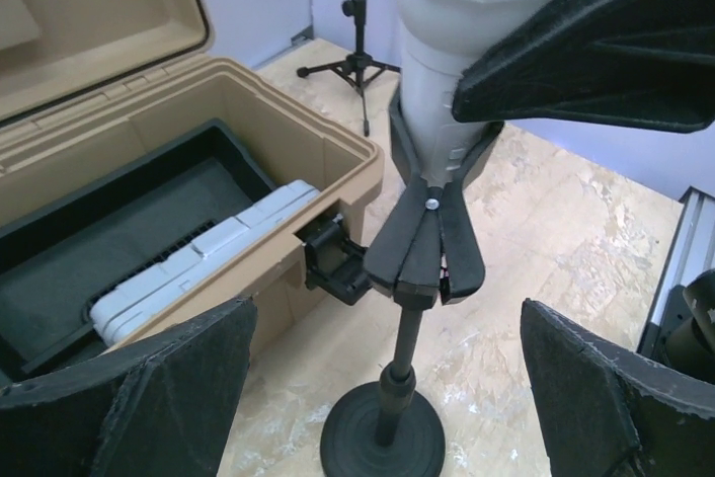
(1) Work out how far left or right the black tray at (x=55, y=259) is from the claw. [inches]
Solution: Maybe 12.4 in left.
(2) How far is the black tray at (x=55, y=259) in front of your fingers, counting only the direction they point? [inches]
Solution: Approximately 6.5 in.
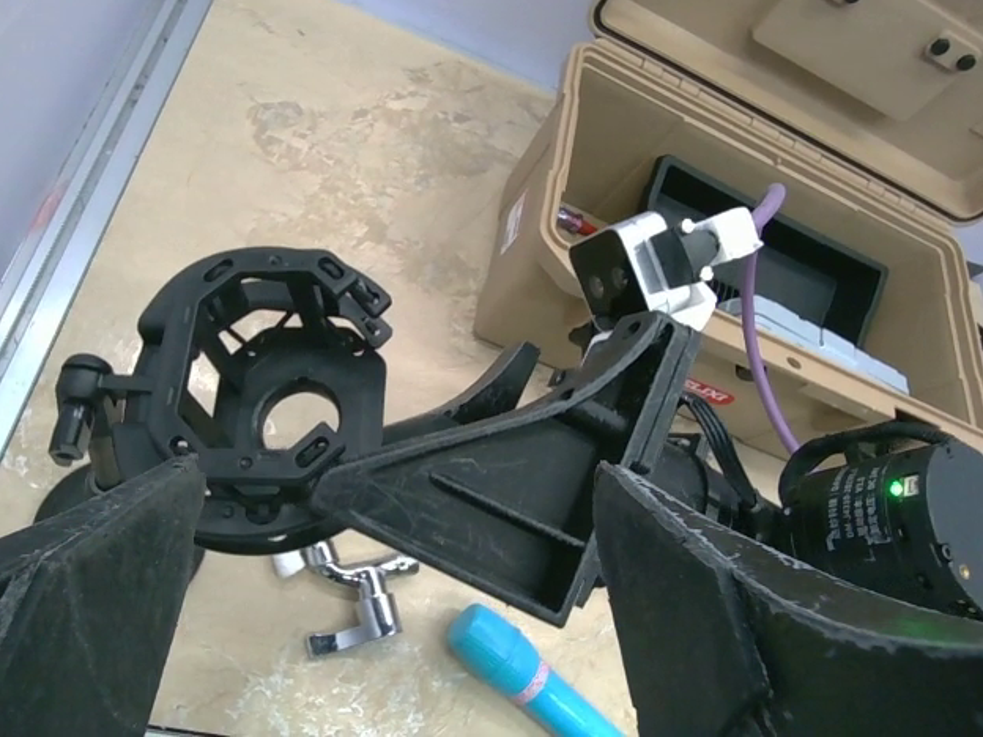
(3) Work out how far left or right the blue microphone is from the claw. [inches]
Solution: Maybe 1.9 in right.
(4) How far is the blue microphone in front of your fingers, counting only the direction they point? [inches]
Solution: Approximately 3.4 in.
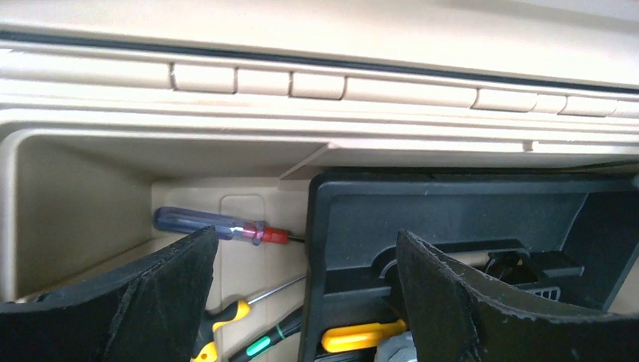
(5) Work out how far left or right the screwdriver at (x=214, y=320) is from the claw. [inches]
Solution: Maybe 3.2 in left.
(6) How far is the screwdriver at (x=214, y=320) in front of your fingers, counting only the direction they point? [inches]
Solution: Approximately 0.4 in.
